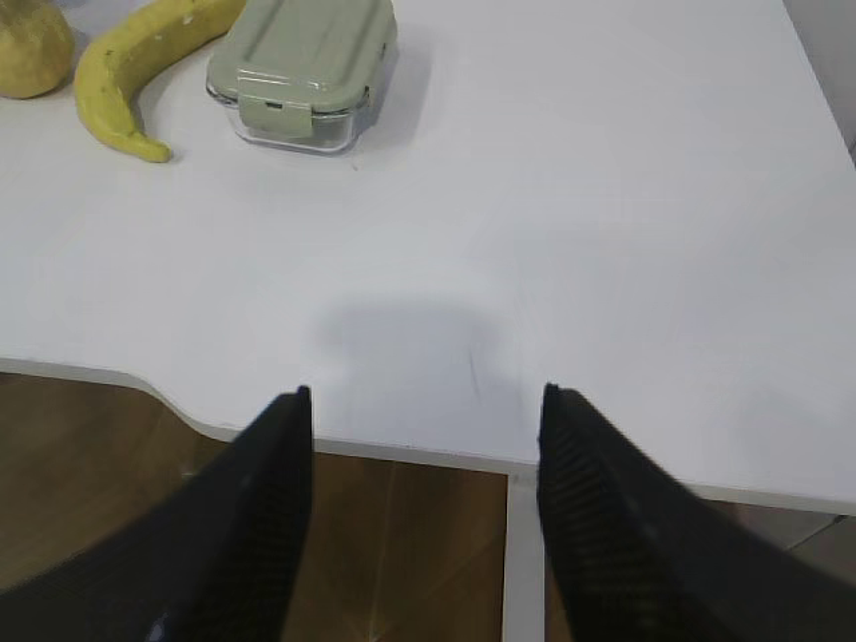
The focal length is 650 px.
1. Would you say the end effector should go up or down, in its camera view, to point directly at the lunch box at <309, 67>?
up
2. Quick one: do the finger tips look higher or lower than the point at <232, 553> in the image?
higher
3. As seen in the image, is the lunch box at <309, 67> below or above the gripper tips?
above
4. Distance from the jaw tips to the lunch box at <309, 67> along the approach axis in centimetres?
35.5
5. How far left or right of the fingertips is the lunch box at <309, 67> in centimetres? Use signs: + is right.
-6.8
